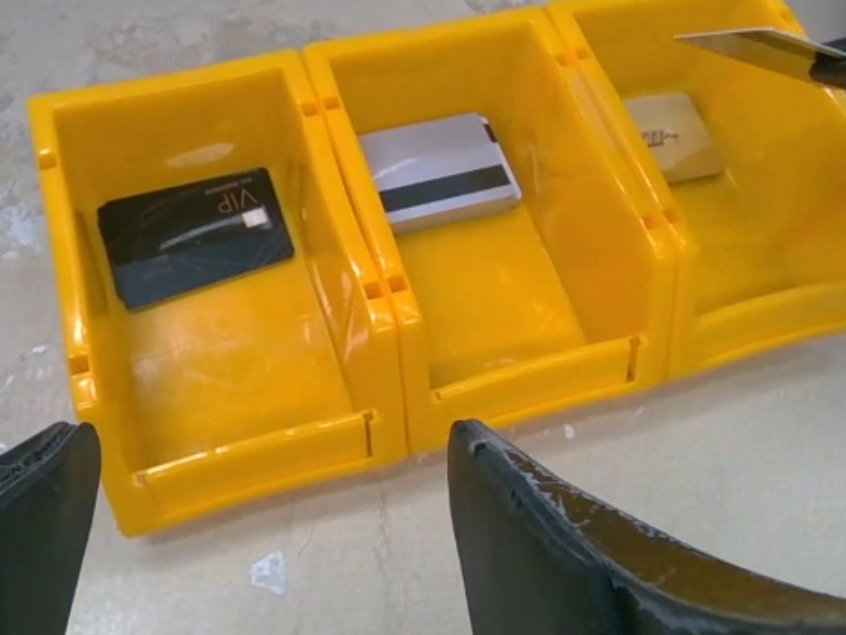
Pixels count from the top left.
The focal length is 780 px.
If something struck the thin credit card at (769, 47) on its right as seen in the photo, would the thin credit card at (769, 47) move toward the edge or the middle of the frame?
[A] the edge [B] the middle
B
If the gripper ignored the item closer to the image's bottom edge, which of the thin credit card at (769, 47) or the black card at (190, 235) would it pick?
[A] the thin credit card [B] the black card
A
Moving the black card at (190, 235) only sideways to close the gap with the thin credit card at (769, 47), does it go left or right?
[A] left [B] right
B
